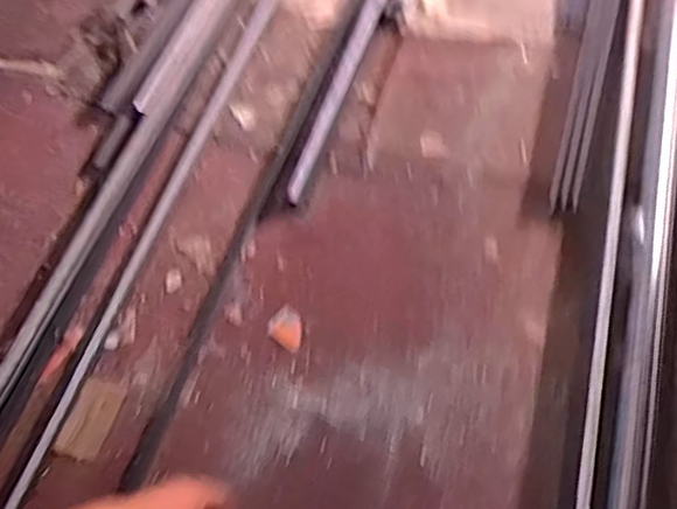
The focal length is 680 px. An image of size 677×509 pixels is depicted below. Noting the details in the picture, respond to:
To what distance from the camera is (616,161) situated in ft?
6.422

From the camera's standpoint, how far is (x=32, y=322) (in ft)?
6.028

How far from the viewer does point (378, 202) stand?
1968 millimetres

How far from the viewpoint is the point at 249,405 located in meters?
1.706

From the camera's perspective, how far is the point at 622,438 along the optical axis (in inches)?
61.02

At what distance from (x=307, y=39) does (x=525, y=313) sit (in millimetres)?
1186

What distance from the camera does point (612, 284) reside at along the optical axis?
174.7cm

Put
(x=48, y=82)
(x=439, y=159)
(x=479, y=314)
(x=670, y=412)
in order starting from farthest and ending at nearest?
1. (x=48, y=82)
2. (x=439, y=159)
3. (x=479, y=314)
4. (x=670, y=412)

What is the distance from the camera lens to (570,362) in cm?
168.5

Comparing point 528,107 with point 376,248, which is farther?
point 528,107

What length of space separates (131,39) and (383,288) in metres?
1.262

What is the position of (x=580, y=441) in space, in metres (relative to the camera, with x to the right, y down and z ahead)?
(0.555, 0.429, 1.564)

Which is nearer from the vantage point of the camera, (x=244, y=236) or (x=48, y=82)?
(x=244, y=236)

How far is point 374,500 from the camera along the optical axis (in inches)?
62.02

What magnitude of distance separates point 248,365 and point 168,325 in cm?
25.1

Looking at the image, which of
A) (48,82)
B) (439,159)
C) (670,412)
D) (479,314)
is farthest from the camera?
(48,82)

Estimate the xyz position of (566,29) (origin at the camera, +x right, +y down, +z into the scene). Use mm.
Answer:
(767, -755, 2293)

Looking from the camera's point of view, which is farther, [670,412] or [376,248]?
[376,248]

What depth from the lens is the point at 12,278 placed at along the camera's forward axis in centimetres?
196.7

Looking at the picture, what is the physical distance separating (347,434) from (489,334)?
0.450 meters

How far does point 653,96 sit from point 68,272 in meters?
1.787

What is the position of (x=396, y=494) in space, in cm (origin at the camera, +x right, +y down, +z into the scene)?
(13.4, 55.5, 157.9)

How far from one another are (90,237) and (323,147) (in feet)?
2.388
